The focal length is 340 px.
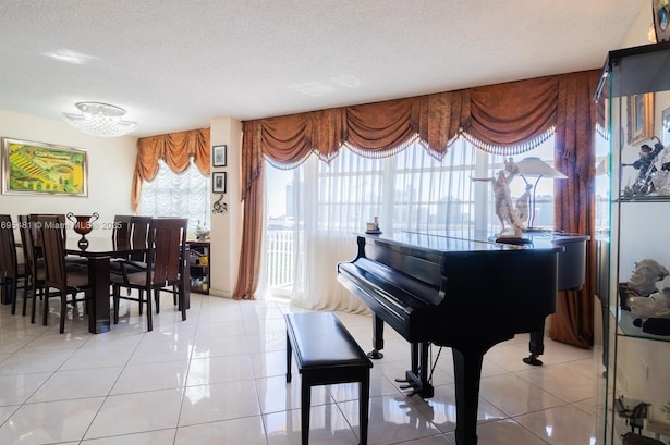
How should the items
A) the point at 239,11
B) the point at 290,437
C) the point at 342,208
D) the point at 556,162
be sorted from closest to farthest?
the point at 290,437, the point at 239,11, the point at 556,162, the point at 342,208

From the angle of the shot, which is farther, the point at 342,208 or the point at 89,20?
the point at 342,208

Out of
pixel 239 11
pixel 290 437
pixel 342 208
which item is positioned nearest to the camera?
pixel 290 437

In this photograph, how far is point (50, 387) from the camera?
2221 mm

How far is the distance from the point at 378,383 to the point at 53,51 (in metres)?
3.60

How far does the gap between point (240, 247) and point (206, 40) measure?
9.25 feet

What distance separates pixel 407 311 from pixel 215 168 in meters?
3.96

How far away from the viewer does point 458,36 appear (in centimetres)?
249

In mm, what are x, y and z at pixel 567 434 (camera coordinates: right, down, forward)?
(1248, 1143, 1850)

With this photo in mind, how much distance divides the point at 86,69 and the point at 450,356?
13.3 ft

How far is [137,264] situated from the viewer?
404 centimetres

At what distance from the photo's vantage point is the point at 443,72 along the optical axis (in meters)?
3.11

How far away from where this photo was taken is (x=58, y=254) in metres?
3.20

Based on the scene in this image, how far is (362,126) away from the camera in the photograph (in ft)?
13.0

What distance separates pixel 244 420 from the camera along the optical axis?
192 cm

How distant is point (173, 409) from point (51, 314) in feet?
9.21

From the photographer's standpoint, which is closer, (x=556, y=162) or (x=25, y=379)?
(x=25, y=379)

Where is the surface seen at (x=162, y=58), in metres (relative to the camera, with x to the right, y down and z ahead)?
(-1.42, -1.36, 2.84)

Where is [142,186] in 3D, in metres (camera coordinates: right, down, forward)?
(-3.29, -0.61, 5.84)

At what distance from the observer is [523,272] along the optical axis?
157cm

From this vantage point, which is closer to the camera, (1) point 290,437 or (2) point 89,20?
(1) point 290,437

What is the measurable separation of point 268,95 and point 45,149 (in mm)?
3467

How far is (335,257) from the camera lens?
4.22 m
